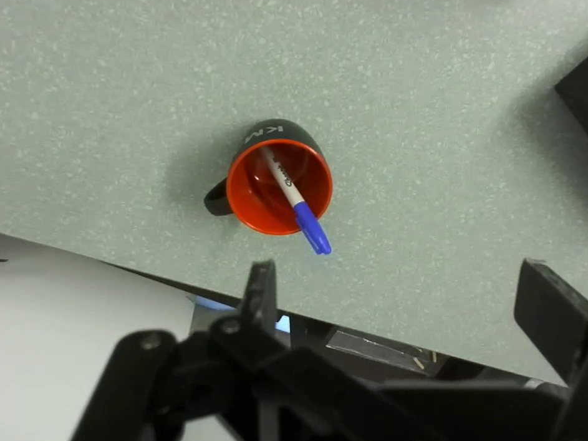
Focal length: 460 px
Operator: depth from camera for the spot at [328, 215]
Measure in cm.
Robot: Approx. 49.4 cm
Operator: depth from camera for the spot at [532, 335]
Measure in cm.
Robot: Approx. 14.9 cm
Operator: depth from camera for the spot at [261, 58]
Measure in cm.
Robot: Approx. 41.3 cm
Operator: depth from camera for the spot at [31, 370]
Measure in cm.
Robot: Approx. 69.0 cm
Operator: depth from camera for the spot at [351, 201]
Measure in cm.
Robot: Approx. 48.7 cm
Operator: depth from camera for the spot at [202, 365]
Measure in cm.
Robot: Approx. 11.2 cm
